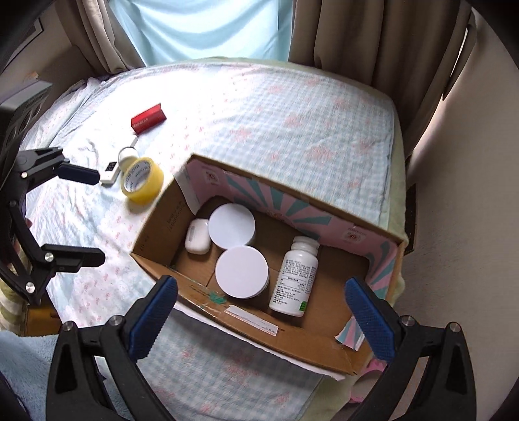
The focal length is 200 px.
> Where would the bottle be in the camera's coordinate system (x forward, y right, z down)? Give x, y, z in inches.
[9.8, 1.9, 2.5]
